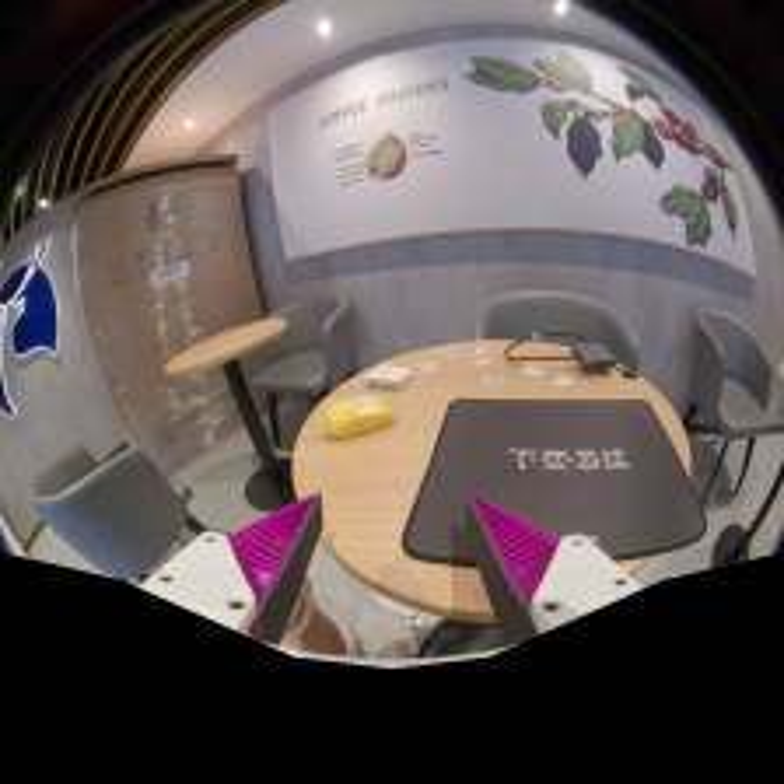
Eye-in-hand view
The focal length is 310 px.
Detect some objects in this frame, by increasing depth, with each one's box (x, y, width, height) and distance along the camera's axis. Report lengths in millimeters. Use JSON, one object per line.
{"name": "black desk mat", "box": [402, 399, 305, 168], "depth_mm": 247}
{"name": "small round wooden table", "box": [294, 340, 396, 283], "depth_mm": 300}
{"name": "yellow pouch", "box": [326, 396, 66, 45], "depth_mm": 379}
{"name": "gray chair", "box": [476, 290, 164, 84], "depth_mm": 1139}
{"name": "small round wooden table", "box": [164, 318, 130, 193], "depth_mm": 1459}
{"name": "gray chair", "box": [248, 294, 109, 150], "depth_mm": 1892}

